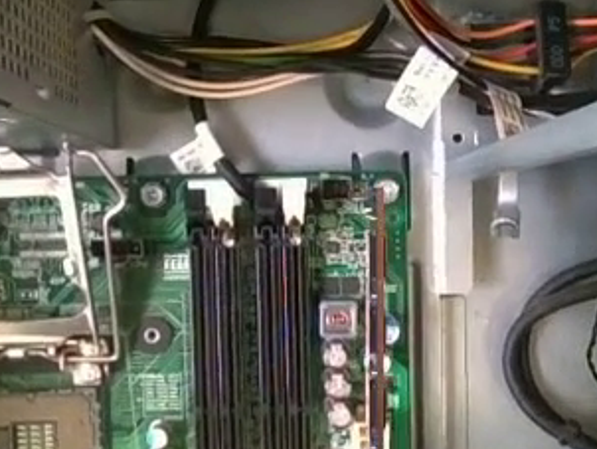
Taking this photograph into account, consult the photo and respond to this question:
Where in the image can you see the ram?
(376,345)

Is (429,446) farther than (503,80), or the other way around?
(429,446)

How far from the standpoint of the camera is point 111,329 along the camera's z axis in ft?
0.790

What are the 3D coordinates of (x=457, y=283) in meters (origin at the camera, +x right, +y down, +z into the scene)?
(0.051, 0.019, 0.250)

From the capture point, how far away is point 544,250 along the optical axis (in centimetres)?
25.9

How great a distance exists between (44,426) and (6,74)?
0.416ft

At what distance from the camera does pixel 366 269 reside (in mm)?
243

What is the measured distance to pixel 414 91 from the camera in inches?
8.69

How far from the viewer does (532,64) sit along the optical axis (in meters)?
0.223

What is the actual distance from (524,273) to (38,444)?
16.7cm

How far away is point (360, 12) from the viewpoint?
0.255m

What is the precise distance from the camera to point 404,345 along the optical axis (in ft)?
0.801

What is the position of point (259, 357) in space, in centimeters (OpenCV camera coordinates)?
(-1.2, 4.1, 23.9)

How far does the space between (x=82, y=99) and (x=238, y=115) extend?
5.5 cm

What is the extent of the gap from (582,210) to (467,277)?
1.84 inches

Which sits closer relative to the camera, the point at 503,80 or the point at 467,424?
the point at 503,80

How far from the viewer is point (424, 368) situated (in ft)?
0.839
